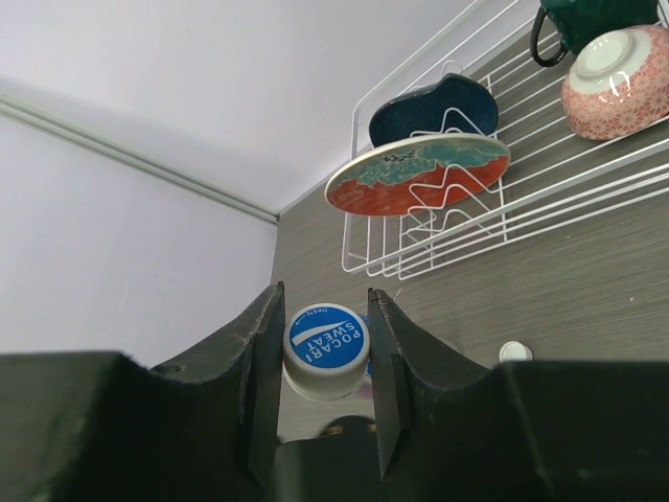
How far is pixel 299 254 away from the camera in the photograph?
3.004 ft

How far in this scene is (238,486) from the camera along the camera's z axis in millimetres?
80

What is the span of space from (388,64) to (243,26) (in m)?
0.240

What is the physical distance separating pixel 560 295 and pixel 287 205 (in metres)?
0.753

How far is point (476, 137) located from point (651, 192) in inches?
6.71

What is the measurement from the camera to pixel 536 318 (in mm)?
434

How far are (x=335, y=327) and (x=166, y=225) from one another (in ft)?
2.967

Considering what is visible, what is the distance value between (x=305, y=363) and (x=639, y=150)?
433 mm

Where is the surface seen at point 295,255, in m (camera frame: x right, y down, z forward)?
(-0.092, 0.012, 0.928)

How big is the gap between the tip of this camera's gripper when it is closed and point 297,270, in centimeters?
75.2

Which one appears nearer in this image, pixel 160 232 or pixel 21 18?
pixel 21 18

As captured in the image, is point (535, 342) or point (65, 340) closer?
point (535, 342)

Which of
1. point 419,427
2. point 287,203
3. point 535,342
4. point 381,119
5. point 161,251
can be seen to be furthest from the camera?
point 287,203

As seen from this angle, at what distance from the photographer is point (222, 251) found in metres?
1.014

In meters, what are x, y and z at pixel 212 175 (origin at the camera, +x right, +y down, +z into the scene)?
(-0.299, -0.183, 0.991)

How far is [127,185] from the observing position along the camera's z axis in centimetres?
91.9

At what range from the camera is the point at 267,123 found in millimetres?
825

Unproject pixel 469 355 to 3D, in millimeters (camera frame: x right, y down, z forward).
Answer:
(159, 125, 486)

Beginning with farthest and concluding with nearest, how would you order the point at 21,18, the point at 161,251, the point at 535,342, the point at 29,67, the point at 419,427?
the point at 161,251 → the point at 29,67 → the point at 21,18 → the point at 535,342 → the point at 419,427

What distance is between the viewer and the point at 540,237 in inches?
18.08

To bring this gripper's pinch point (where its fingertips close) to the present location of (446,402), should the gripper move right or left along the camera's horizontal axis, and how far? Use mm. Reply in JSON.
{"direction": "right", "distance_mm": 17}

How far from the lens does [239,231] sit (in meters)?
1.063

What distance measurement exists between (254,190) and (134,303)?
1.270 feet

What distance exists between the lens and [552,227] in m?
0.448

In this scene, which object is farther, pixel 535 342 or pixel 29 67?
pixel 29 67

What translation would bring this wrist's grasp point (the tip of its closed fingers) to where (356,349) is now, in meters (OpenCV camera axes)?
(0.009, 0.014, -0.018)

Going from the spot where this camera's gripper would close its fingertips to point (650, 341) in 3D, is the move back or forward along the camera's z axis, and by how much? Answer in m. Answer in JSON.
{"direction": "forward", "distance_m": 0.198}
